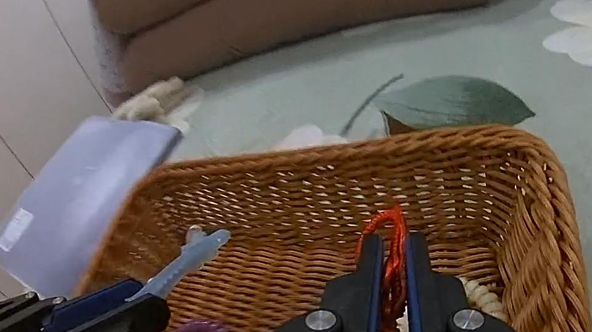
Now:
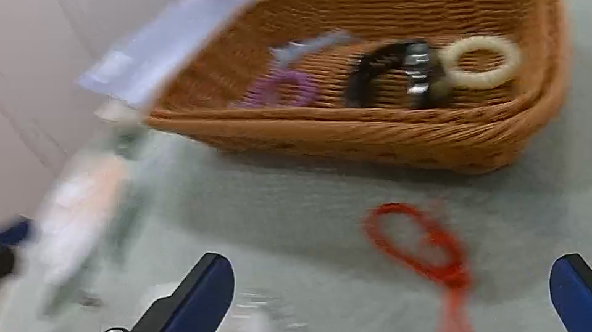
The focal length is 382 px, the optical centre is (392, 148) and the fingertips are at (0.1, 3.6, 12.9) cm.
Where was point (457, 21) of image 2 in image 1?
[411, 227]
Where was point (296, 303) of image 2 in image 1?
out of view
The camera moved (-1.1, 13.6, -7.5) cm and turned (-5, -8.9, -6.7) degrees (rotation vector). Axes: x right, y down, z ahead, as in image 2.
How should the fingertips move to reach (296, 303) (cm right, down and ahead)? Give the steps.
Same point in image 1: out of view, so can't triangulate
Estimated depth: about 18.9 cm
Right of the camera: about -5.1 cm
Down from the camera: about 8.3 cm
From the fingertips = (right, down, depth) - fingertips = (-5.1, 8.3, 18.9) - (0.1, 3.6, 12.9) = (-5.2, 4.7, 6.0) cm
Would the fingertips close on that exact spot? no
